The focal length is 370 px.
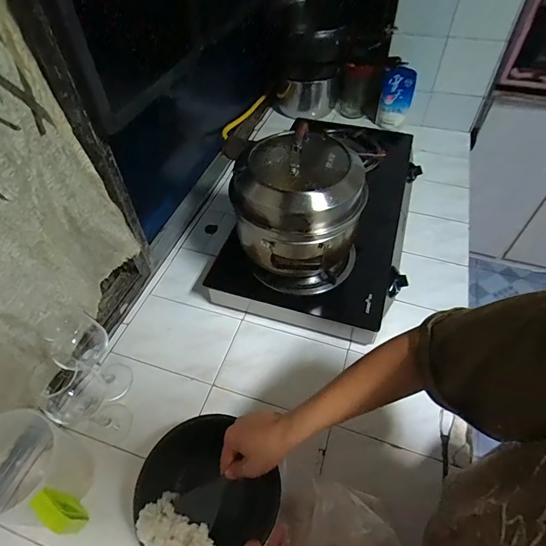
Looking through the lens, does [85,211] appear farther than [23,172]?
Yes

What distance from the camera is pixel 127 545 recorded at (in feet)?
1.74

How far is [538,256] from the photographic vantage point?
67.67 inches

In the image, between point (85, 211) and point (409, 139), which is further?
point (409, 139)

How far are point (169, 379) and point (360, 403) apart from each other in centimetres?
40.4

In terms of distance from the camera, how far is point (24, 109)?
460mm

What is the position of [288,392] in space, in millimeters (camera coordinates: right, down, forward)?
(29, 217, 673)

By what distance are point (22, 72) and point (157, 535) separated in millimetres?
585

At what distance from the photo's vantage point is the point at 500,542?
0.933 ft

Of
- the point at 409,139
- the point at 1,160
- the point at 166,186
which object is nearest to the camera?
the point at 1,160

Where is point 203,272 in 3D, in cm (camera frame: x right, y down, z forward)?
(-15.9, -0.2, 84.5)

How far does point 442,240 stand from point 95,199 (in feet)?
2.52

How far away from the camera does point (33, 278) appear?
0.54 m

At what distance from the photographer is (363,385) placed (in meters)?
0.43

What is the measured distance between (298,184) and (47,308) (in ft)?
1.43

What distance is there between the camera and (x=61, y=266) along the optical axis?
0.57m

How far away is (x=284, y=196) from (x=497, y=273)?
1.61 m

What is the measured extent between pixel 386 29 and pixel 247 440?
1.05 metres

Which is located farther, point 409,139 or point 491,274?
point 491,274

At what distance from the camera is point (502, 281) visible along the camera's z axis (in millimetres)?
1739

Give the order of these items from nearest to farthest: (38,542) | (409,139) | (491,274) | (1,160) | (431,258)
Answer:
(1,160)
(38,542)
(431,258)
(409,139)
(491,274)

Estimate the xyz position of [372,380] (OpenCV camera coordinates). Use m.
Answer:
(0.114, 0.123, 0.422)

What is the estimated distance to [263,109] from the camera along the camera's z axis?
1.31m
